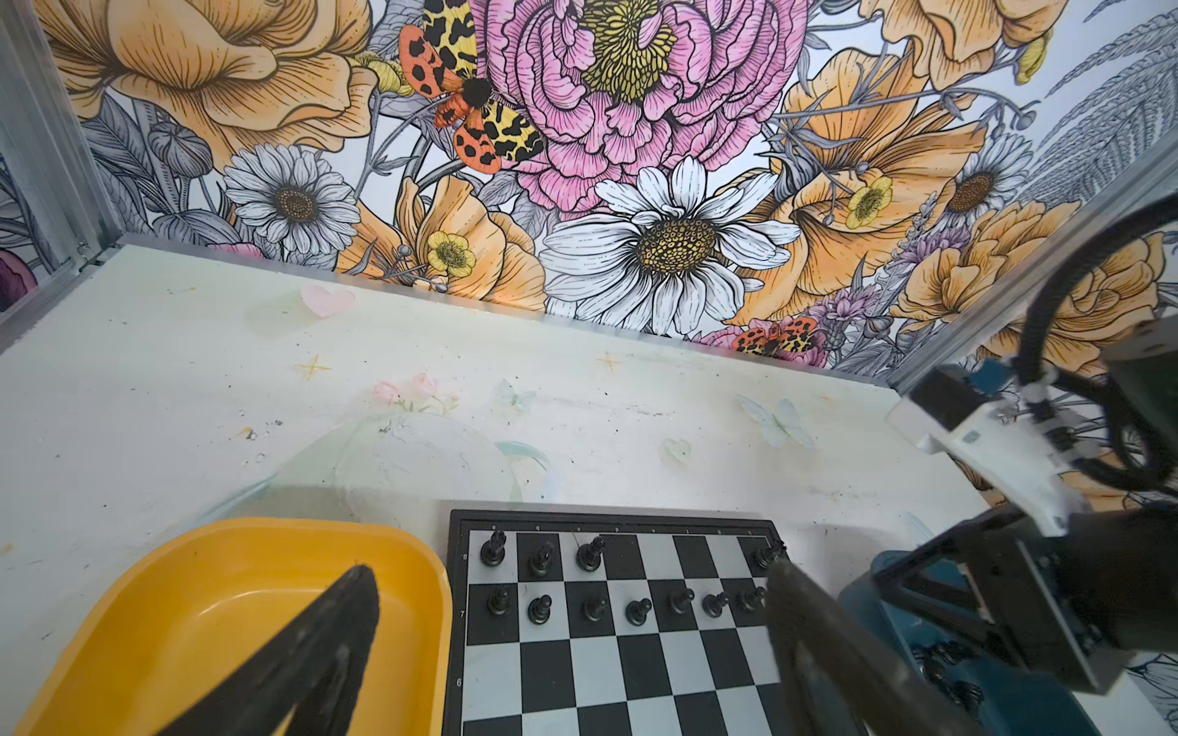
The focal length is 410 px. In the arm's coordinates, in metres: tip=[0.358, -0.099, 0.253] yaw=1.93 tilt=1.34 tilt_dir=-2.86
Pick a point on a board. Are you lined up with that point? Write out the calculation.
Board: pixel (681, 676)
Going straight down, the gripper lands: below the picture
Offset right in the picture ≈ 0.157 m
Offset up in the picture ≈ 0.046 m
Picture right, in the arm's axes = (cos(yaw), sin(yaw)) = (cos(1.93), sin(1.93)) = (-0.352, 0.936)
Picture up, in the arm's axes = (-sin(yaw), cos(yaw)) = (-0.936, -0.352)
Move = offset right * picture right + offset up * picture up = 0.157 * (-0.352, 0.936) + 0.046 * (-0.936, -0.352) = (-0.098, 0.131) m
New position = tip + move = (0.358, -0.099) + (-0.098, 0.131) = (0.260, 0.032) m
Length of the move = sqrt((-0.098)^2 + 0.131^2) = 0.164 m
Lined up (within 0.02 m)? 0.164 >= 0.02, so no
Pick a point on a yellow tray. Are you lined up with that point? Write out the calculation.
Yellow tray: pixel (223, 586)
Going straight down, the gripper lands: below the picture
Offset right in the picture ≈ -0.147 m
Offset up in the picture ≈ 0.069 m
Picture right, in the arm's axes = (cos(yaw), sin(yaw)) = (cos(1.93), sin(1.93)) = (-0.352, 0.936)
Picture up, in the arm's axes = (-sin(yaw), cos(yaw)) = (-0.936, -0.352)
Move = offset right * picture right + offset up * picture up = -0.147 * (-0.352, 0.936) + 0.069 * (-0.936, -0.352) = (-0.013, -0.162) m
New position = tip + move = (0.358, -0.099) + (-0.013, -0.162) = (0.345, -0.261) m
Length of the move = sqrt((-0.013)^2 + (-0.162)^2) = 0.163 m
Lined up (within 0.02 m)? 0.163 >= 0.02, so no
